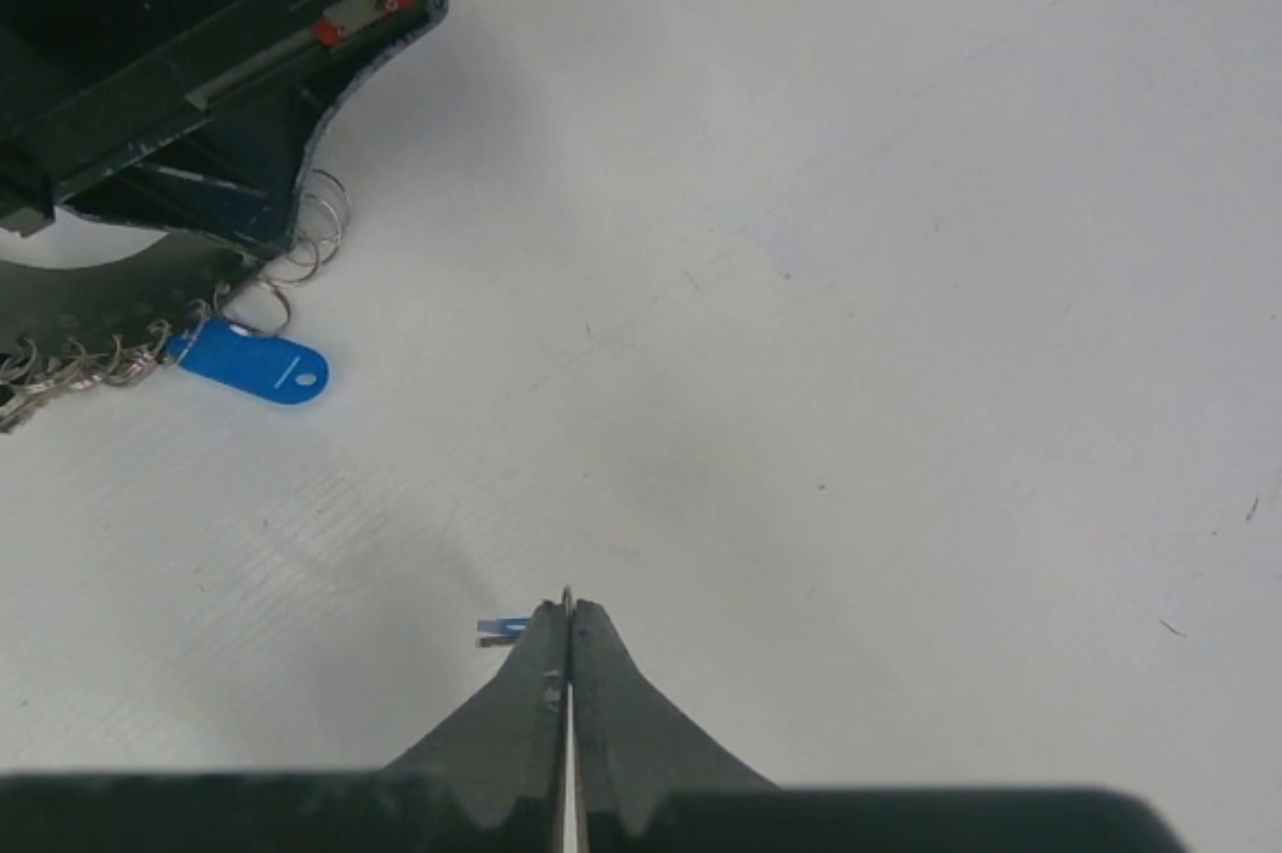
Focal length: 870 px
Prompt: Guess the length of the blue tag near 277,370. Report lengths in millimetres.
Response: 40

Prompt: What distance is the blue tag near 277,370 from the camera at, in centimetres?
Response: 26

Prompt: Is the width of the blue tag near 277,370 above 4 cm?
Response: No.

